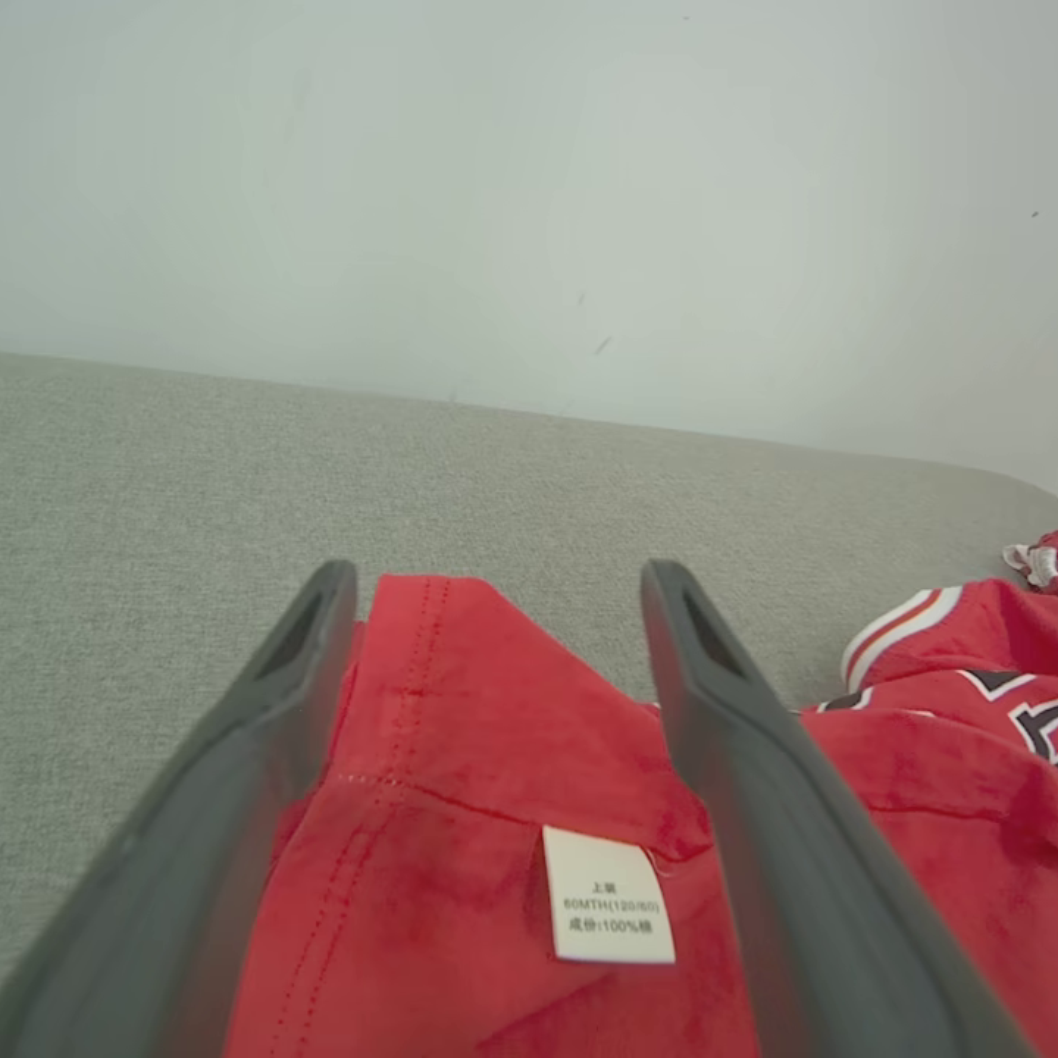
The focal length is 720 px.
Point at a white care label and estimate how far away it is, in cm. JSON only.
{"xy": [606, 891], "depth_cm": 14.6}
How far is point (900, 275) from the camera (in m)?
0.634
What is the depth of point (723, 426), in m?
0.686
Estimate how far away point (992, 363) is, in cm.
72.1
